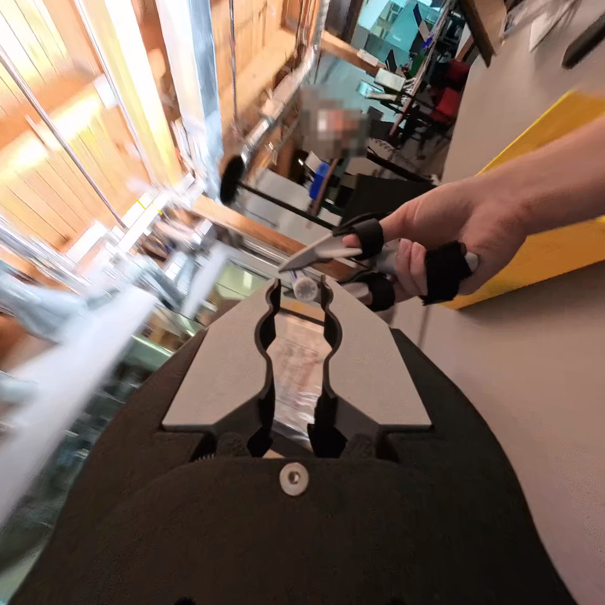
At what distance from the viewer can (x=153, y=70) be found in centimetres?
233.5

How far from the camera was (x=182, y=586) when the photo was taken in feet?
0.126

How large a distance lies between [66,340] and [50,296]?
525mm

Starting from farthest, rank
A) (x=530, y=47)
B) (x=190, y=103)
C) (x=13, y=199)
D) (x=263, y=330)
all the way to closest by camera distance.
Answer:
(x=190, y=103)
(x=13, y=199)
(x=530, y=47)
(x=263, y=330)

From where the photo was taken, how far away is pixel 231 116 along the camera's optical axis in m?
4.003

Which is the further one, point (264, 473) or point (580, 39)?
point (580, 39)

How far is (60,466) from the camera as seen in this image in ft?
9.519

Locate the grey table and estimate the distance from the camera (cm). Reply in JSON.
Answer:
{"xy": [523, 393], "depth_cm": 31.5}

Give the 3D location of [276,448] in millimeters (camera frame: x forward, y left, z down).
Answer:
(491, 50, 282)

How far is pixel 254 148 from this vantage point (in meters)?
4.311

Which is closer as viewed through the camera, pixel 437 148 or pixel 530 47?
pixel 530 47

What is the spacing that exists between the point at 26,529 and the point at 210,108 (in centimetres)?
527.6

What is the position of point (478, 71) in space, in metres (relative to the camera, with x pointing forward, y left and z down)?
(1.233, -0.853, -1.121)

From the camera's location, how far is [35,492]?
2672 millimetres

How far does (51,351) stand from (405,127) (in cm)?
543.6

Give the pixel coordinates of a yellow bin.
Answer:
(507, 271)

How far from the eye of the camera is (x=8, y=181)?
175.6 centimetres

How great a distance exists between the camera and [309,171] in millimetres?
2502
